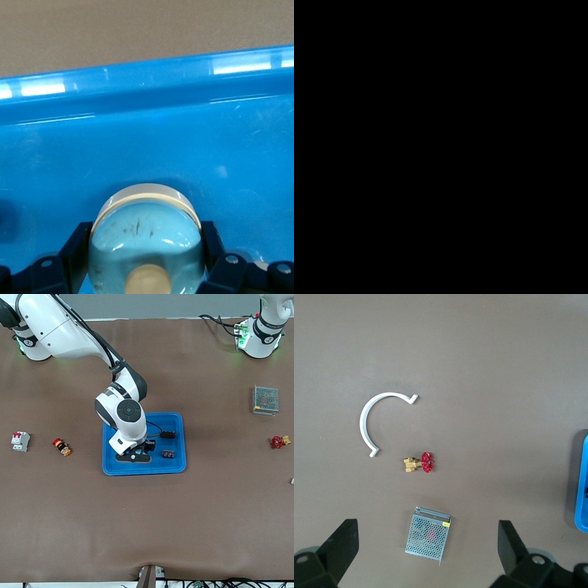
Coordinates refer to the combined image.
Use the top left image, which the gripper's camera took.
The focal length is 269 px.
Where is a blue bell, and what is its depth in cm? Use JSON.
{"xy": [146, 240], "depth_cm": 12.2}
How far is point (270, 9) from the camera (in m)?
0.161
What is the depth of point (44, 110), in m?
0.152
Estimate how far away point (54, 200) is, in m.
0.173
